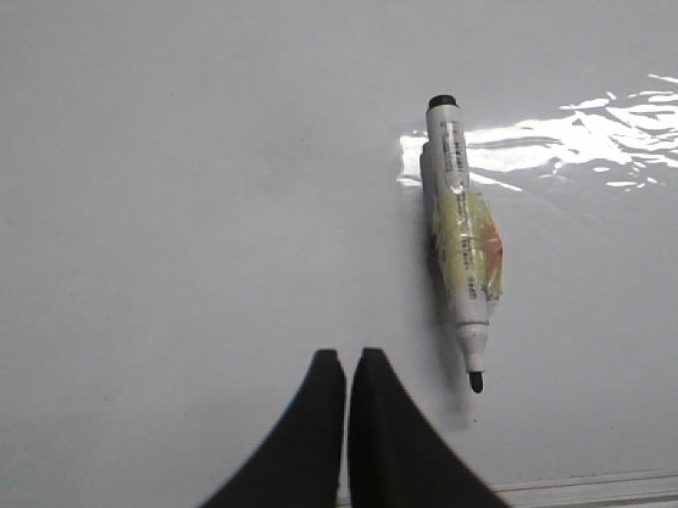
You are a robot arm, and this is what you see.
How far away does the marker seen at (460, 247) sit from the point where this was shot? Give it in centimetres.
24.3 centimetres
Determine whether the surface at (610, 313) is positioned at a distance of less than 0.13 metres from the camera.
nope
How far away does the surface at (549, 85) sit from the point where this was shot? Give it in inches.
11.7 inches
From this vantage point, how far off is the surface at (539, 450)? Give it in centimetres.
24.5 centimetres
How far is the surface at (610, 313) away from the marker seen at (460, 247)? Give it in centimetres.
7.5 centimetres
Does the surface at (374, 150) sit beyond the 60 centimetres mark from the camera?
nope
